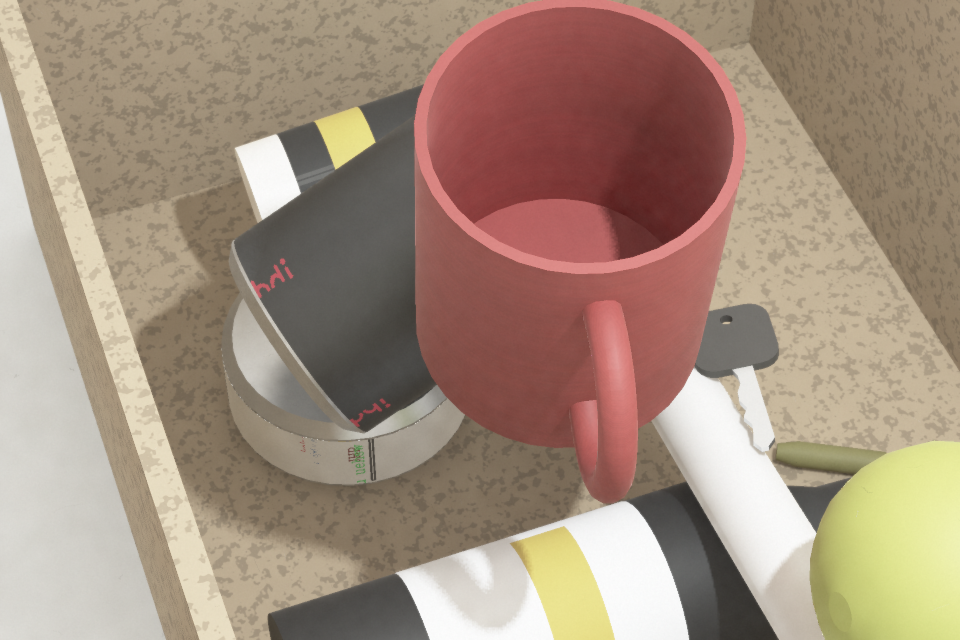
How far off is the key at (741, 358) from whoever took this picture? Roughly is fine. 649 millimetres.
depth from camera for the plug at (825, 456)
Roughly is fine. 715 millimetres.
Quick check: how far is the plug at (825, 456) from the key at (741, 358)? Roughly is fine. 83 millimetres.
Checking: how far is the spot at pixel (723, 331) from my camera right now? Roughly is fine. 659 millimetres.
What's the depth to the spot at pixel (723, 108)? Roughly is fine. 534 millimetres.
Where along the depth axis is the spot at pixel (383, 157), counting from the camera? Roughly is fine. 644 millimetres.
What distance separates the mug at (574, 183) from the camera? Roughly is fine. 616 millimetres.
